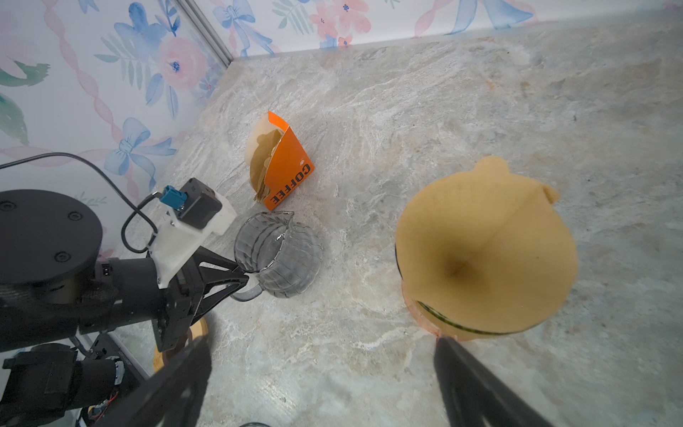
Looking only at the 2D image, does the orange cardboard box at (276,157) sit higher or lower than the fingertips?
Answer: higher
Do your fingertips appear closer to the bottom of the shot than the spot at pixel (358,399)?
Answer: no
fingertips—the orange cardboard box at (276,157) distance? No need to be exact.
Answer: 0.30 m
